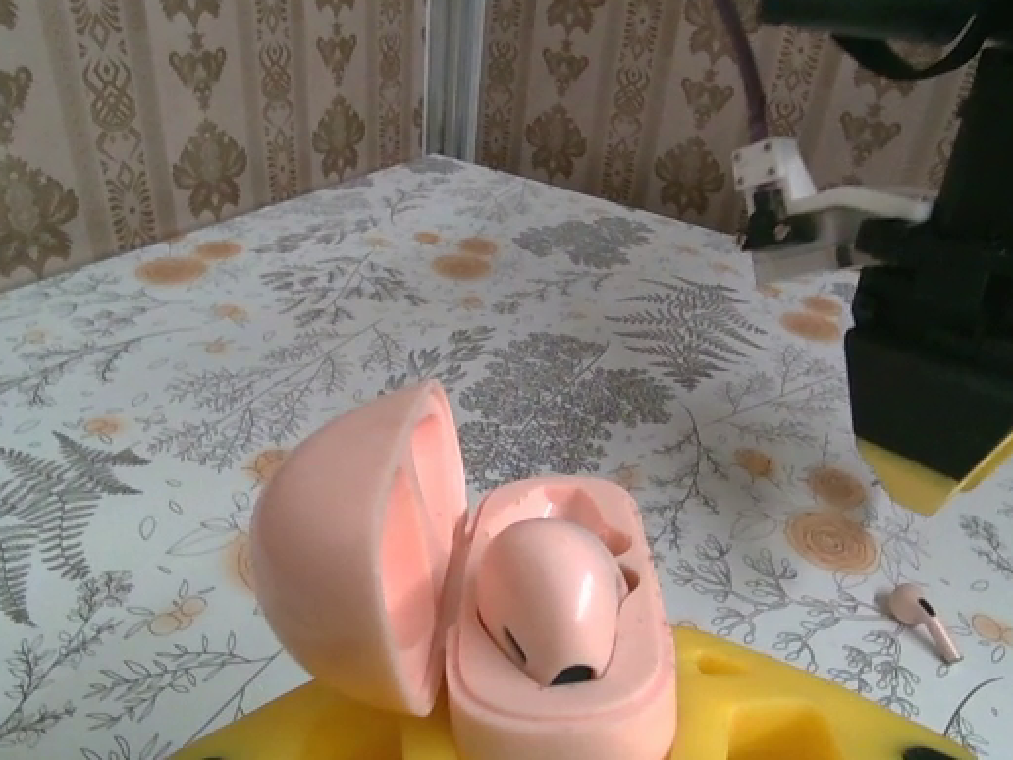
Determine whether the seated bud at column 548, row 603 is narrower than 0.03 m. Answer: Yes.
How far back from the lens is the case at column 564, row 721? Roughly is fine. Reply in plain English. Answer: The range from the camera to the case at column 564, row 721 is 0.06 m.
